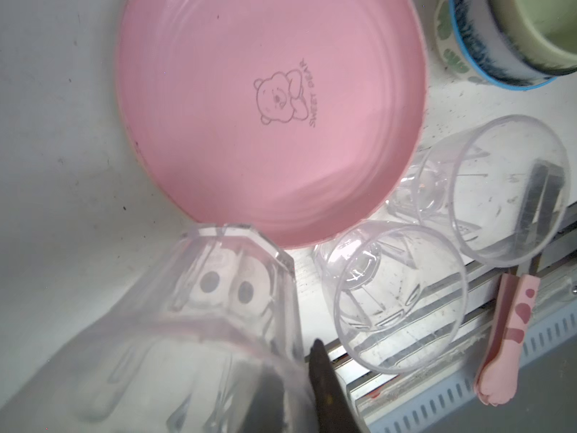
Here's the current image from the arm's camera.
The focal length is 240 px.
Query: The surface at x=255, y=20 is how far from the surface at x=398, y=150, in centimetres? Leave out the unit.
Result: 13
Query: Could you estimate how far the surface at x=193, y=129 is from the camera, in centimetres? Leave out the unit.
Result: 17
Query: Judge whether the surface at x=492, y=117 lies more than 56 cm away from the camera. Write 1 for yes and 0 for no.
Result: 0
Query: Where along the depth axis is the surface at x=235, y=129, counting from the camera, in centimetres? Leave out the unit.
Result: 18
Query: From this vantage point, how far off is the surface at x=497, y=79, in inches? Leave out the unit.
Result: 7
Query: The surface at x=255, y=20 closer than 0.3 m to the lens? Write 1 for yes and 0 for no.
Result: 1
